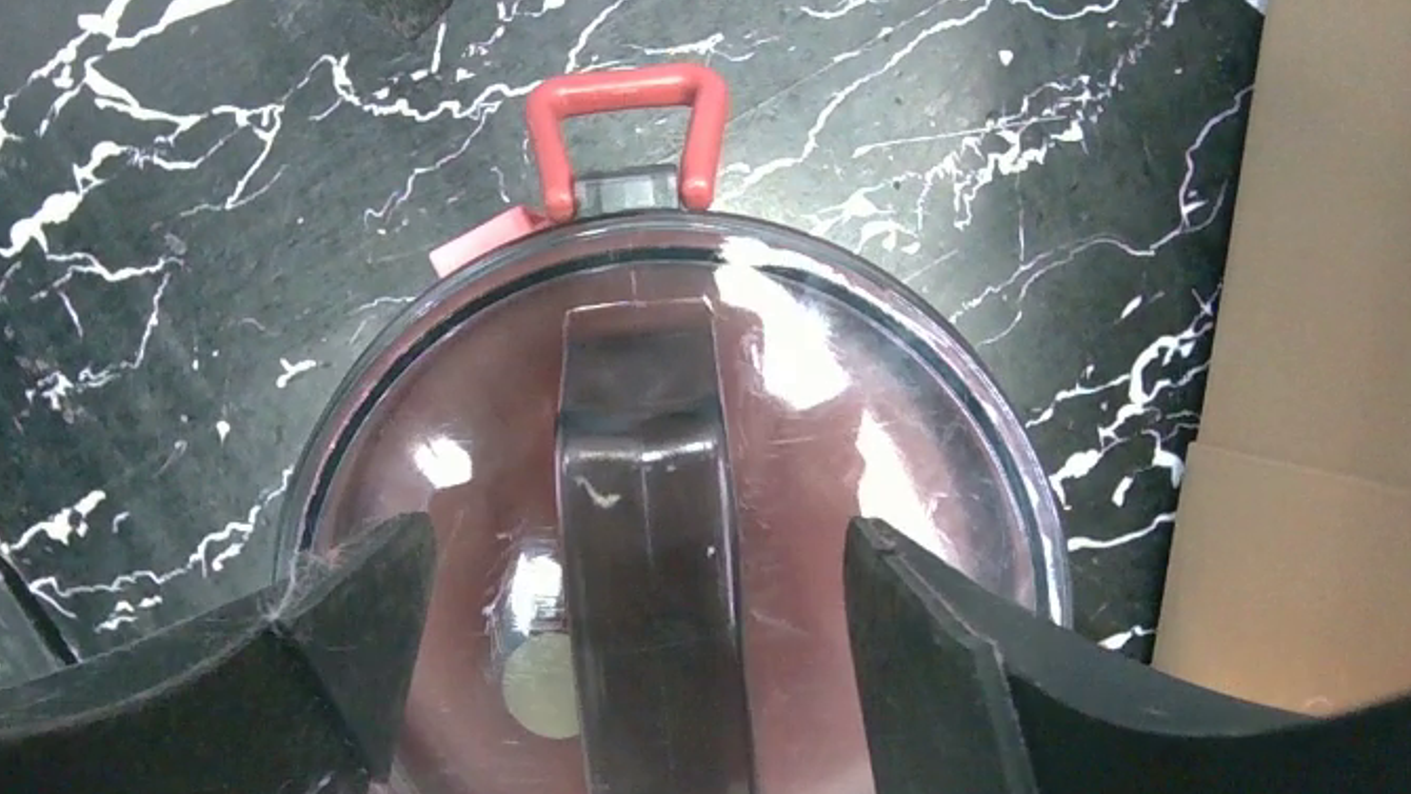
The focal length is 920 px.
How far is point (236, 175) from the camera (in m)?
0.33
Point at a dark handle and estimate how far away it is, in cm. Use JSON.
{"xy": [643, 489], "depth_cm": 12.5}
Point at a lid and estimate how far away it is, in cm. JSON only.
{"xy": [668, 390], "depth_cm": 13.3}
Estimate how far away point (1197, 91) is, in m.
0.33
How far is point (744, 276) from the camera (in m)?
0.15
